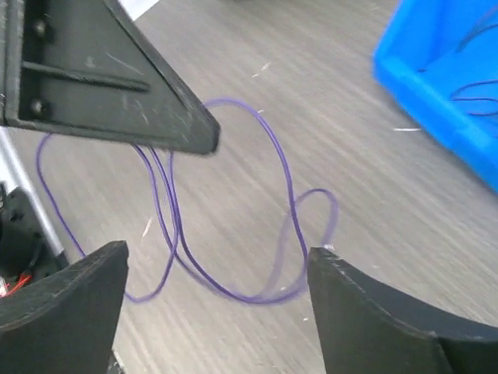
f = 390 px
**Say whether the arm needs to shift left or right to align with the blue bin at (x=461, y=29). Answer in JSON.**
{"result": "right"}

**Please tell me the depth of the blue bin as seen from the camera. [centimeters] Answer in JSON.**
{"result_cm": 37.6}

